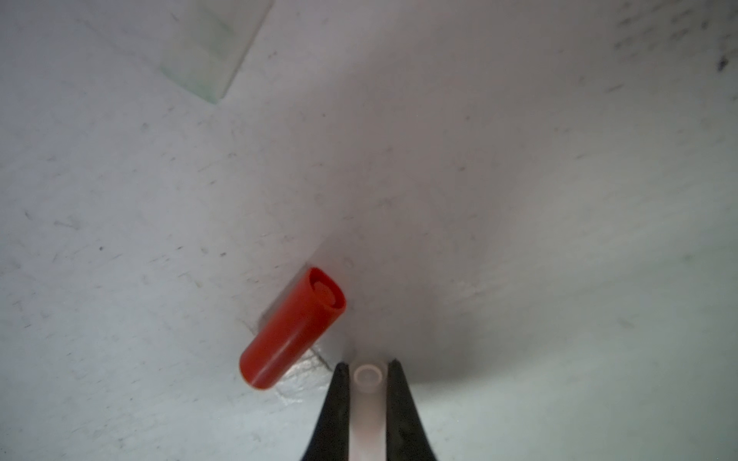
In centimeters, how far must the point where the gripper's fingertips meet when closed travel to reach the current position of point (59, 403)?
11.9

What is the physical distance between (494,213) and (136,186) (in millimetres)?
110

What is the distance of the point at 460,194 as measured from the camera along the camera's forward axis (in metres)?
0.078

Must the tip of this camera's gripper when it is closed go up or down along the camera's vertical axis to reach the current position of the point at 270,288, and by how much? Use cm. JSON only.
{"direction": "up", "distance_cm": 3.2}

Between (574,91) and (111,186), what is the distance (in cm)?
13.8

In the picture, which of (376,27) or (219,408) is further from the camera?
(219,408)

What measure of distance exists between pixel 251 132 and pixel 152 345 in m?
0.079

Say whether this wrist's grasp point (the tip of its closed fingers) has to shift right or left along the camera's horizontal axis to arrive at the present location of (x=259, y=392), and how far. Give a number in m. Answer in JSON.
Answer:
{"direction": "left", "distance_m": 0.040}

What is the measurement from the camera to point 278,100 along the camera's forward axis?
7.4cm

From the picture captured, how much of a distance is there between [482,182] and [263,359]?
82mm

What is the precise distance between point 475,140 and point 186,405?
13.3 cm

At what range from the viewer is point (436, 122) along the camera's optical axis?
7.4cm

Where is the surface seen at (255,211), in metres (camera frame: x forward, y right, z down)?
(0.081, -0.035, -0.005)

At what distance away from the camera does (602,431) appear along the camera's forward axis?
9.3cm

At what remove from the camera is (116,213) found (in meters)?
0.082

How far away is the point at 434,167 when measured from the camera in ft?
0.251

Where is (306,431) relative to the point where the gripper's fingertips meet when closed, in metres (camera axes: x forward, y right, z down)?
(0.004, -0.024, 0.022)

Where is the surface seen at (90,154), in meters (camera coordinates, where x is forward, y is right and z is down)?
(0.078, -0.084, -0.021)

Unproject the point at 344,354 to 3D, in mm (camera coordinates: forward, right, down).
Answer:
(92, -8, 42)

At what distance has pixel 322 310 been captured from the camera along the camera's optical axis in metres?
0.073

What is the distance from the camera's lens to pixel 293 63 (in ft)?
0.235

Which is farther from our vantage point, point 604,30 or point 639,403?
point 639,403

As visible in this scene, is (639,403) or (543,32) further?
(639,403)

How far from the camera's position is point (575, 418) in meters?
0.093

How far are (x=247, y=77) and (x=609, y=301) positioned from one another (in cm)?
12.7
